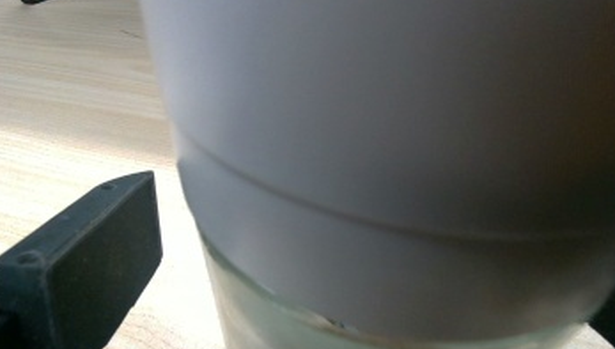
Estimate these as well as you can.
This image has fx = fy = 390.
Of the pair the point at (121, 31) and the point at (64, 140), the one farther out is the point at (121, 31).
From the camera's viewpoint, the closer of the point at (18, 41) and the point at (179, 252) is the point at (179, 252).
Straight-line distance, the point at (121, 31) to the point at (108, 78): 8.1 centimeters.
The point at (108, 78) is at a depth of 23.5 centimeters.
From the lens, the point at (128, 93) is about 22.3 centimeters away.
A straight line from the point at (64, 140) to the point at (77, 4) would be 22.0 centimeters long.
